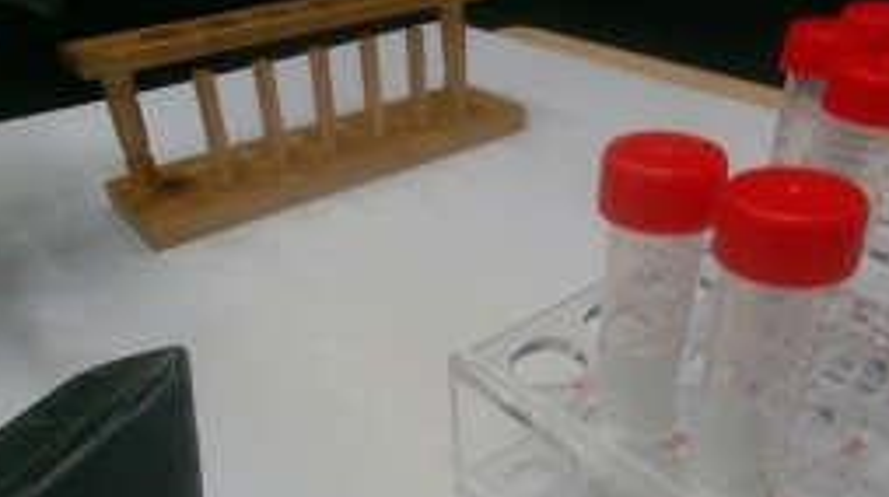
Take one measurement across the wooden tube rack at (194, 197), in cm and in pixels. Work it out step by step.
Physical size ~ 20.0 cm
Edges: (121, 144), (462, 49)
Size in pixels = sqrt((462 - 121)**2 + (144 - 49)**2) = 354 px
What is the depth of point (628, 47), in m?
1.648
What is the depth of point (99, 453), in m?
0.068
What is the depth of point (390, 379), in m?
0.280
